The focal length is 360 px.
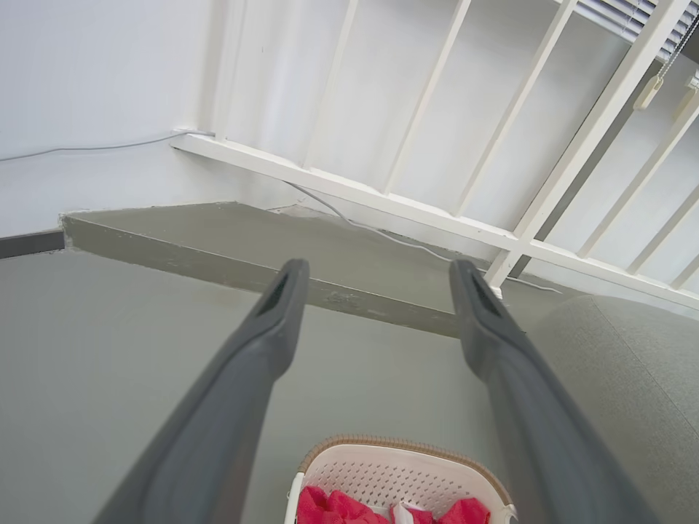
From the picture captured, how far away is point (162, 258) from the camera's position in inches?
28.36

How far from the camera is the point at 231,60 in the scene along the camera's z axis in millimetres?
644

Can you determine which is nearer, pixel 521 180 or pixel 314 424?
pixel 314 424

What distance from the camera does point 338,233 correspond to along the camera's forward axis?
954mm

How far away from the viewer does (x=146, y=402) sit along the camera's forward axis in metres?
0.53

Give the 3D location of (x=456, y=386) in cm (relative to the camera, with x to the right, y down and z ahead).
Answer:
(22.5, 26.3, 74.3)

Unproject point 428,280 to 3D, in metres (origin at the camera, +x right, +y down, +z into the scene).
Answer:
(0.202, 0.047, 0.907)

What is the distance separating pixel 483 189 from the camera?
1.03m

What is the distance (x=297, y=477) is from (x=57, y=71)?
2.149 feet

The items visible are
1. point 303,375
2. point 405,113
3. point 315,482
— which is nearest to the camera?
point 315,482

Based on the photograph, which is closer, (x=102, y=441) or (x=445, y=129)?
(x=102, y=441)

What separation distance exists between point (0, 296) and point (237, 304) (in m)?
0.38

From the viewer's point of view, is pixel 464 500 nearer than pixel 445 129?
Yes

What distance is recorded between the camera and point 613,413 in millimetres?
463

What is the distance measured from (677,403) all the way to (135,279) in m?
0.88

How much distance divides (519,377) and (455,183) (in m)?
1.03

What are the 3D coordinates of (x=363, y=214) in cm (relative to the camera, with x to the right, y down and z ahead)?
(4.0, -14.1, 103.7)

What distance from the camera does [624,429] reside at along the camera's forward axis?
1.448 ft

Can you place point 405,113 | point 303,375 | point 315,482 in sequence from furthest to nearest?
point 405,113 → point 303,375 → point 315,482

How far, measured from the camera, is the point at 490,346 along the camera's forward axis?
0.07 m

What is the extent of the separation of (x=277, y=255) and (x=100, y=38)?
1.545 feet

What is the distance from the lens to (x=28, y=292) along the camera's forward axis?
0.60 meters

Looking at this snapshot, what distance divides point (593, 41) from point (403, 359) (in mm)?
898
